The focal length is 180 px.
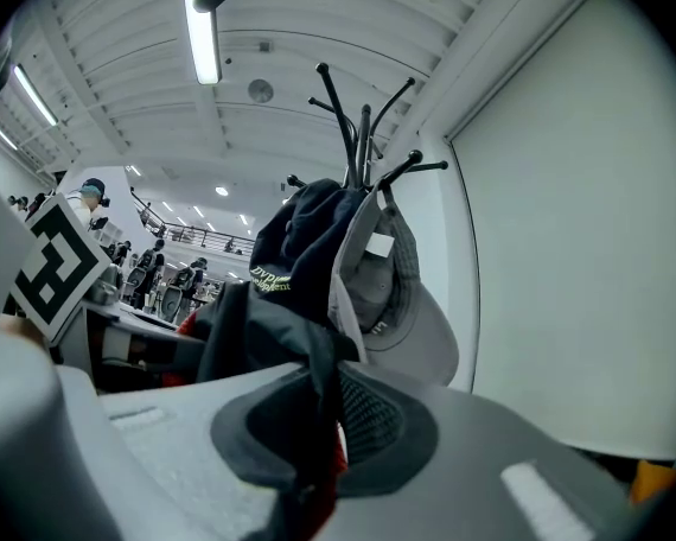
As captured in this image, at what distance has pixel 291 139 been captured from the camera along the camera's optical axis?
5.558 feet

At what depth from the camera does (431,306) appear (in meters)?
0.20

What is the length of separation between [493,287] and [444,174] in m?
0.75

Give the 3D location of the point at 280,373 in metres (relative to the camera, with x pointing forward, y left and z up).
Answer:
(0.083, 0.030, -0.054)

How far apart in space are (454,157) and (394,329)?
1520 millimetres

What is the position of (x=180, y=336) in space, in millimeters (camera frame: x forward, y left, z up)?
(112, 129, -54)

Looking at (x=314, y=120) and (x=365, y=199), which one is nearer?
(x=365, y=199)

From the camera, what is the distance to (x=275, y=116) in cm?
141.6

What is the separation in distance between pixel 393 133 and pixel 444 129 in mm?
574

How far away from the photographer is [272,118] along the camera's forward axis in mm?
1428

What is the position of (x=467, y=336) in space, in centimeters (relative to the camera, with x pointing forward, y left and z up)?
(73.3, -63.0, -31.5)

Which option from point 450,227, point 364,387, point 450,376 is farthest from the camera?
point 450,227

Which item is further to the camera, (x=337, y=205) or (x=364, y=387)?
(x=337, y=205)

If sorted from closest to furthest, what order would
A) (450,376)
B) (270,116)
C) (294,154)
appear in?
(450,376)
(270,116)
(294,154)

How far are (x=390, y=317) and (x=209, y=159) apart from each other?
104.91 inches

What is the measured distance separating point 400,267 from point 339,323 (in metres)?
0.12

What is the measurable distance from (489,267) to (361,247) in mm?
937

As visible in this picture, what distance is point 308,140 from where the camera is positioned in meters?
1.70

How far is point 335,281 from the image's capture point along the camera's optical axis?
0.18 m

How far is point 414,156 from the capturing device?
0.745ft

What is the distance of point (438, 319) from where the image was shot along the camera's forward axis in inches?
7.48

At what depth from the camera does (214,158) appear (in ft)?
5.66

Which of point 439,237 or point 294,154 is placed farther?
point 294,154
